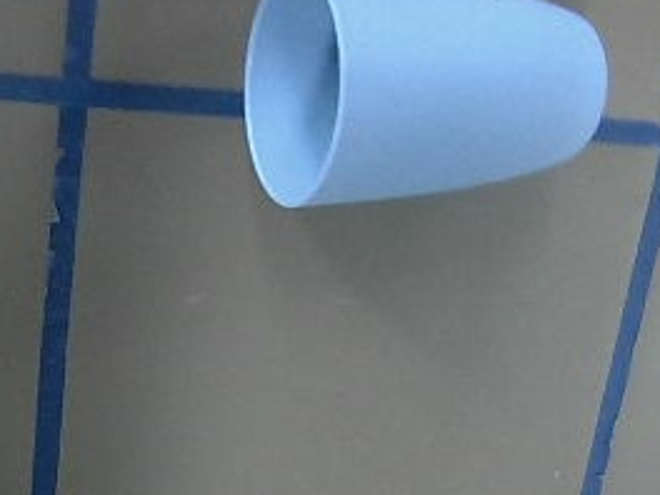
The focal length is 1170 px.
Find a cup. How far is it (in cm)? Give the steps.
Location: (393, 81)
Opposite edges: (246, 85), (606, 85)
Apparent size = 606 - 246 = 360 px
Actual size ≈ 11.9 cm
Depth = focal length * actual size / apparent size = 1170 * 11.9 / 360 = 38.7 cm
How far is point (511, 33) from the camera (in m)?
0.370
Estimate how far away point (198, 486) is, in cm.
46.2
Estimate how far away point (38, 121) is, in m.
0.401
